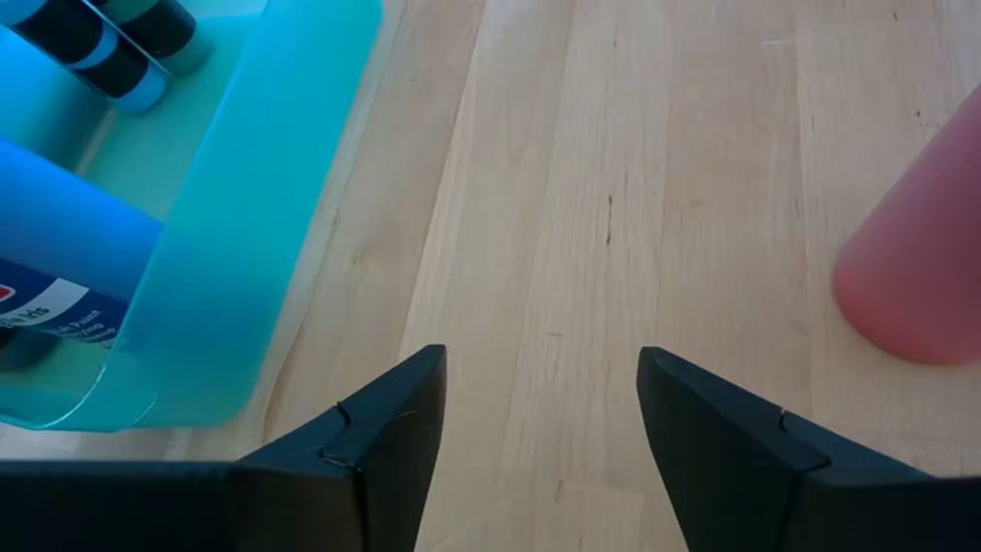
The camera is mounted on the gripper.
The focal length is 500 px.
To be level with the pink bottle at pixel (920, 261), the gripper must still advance 0.7 in.
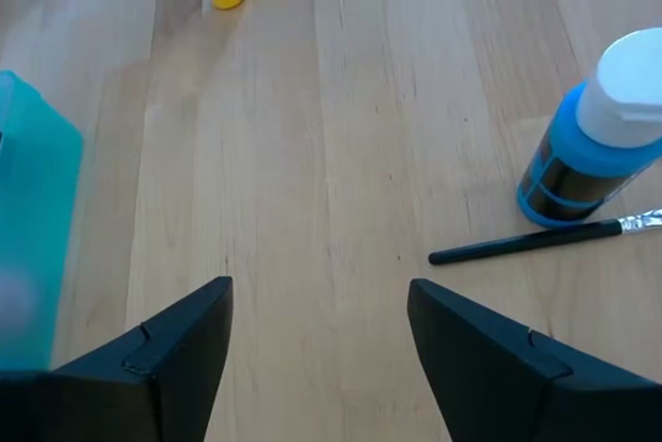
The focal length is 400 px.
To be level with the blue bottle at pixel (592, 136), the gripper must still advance 1.2 in.
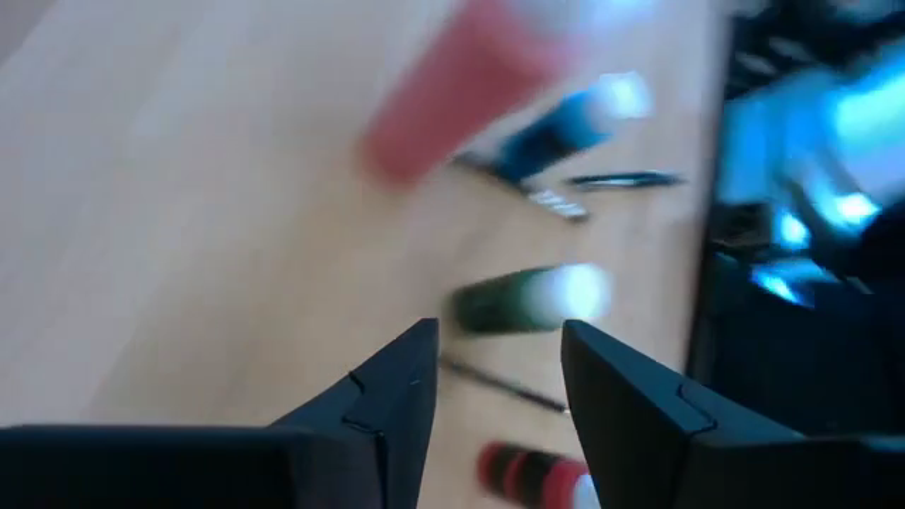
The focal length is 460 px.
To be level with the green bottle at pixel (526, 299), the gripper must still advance 4.0 in.
